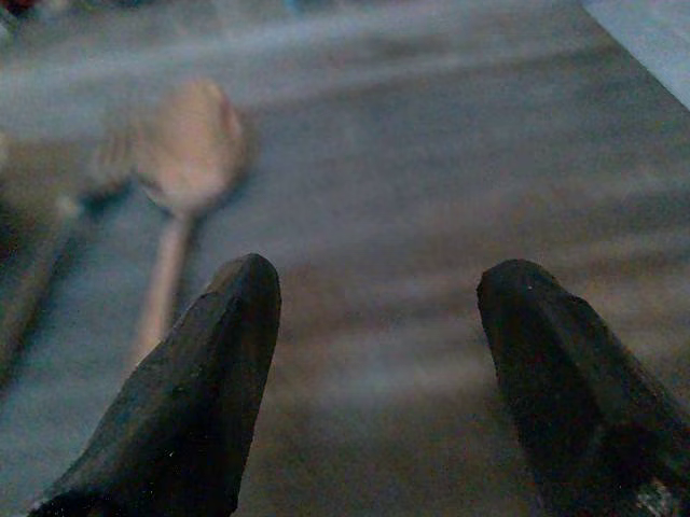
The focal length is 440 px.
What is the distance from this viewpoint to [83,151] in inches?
7.68

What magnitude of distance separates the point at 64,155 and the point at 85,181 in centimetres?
3.4

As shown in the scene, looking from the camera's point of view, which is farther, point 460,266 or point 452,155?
point 452,155

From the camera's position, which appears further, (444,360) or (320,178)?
(320,178)

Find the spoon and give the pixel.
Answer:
(178,182)

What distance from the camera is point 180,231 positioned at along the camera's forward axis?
145 mm

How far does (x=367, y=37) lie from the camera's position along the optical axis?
0.247 metres

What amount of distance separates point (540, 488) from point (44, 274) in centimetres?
15.1

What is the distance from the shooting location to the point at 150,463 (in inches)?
2.10

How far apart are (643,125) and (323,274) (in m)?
0.122

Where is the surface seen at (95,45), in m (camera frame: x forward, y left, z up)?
(0.323, 0.184, 0.154)

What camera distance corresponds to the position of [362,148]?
0.165 metres

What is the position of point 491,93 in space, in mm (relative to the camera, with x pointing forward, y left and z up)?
(180, -61, 66)

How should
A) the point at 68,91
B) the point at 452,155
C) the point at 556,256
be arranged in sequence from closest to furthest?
1. the point at 556,256
2. the point at 452,155
3. the point at 68,91

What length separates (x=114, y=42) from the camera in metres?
0.322

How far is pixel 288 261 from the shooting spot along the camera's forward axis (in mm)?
128

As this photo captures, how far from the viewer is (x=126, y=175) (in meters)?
0.172

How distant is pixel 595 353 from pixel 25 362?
13.5cm
